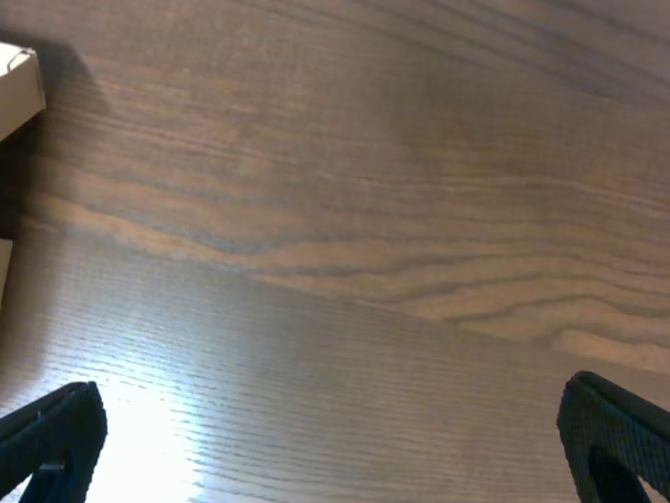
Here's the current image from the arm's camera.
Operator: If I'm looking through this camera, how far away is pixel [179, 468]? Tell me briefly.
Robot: Pixel [179, 468] sits about 12 inches away.
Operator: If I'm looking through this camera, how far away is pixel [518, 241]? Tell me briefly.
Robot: Pixel [518, 241] sits about 13 inches away.
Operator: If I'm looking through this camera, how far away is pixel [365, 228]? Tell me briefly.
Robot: Pixel [365, 228] sits about 13 inches away.
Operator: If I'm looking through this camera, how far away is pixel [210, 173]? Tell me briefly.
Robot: Pixel [210, 173] sits about 13 inches away.
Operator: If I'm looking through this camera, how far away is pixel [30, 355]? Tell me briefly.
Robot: Pixel [30, 355] sits about 12 inches away.
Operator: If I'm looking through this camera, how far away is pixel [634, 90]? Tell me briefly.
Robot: Pixel [634, 90] sits about 14 inches away.
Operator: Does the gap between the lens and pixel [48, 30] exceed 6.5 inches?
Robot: yes
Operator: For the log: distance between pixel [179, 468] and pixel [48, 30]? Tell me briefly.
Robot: Just about 13 inches.
